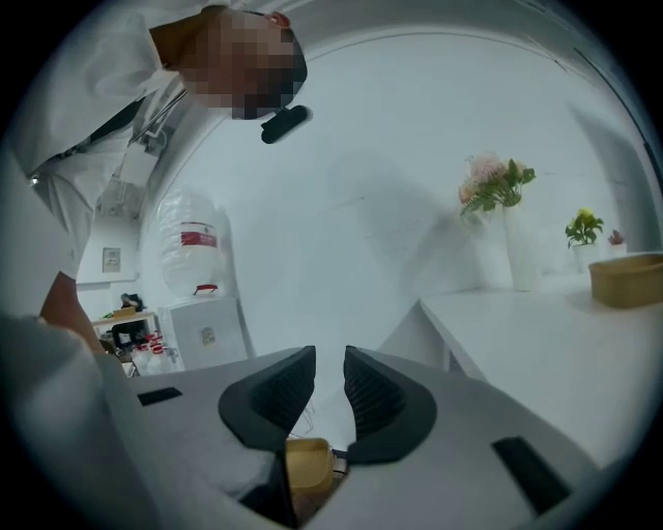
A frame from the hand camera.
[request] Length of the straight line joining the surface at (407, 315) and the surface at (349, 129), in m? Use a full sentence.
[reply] Measured in 3D, the distance from the surface at (407, 315) to the surface at (349, 129) is 0.626 m.
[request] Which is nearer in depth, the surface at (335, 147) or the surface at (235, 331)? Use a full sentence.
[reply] In the depth comparison of the surface at (335, 147) and the surface at (235, 331), the closer one is the surface at (335, 147).
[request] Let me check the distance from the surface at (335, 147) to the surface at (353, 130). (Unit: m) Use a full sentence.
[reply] The surface at (335, 147) and the surface at (353, 130) sit about 0.090 m from each other.
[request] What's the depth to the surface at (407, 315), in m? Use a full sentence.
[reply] Looking through the camera, the surface at (407, 315) is about 0.384 m away.
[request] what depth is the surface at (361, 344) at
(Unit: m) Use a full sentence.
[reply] In this image, the depth of the surface at (361, 344) is roughly 0.431 m.
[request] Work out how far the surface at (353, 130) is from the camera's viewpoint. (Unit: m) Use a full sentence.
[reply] The distance between the lens and the surface at (353, 130) is 0.434 m.
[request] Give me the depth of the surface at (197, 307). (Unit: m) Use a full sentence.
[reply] From the lens, the surface at (197, 307) is about 0.453 m away.
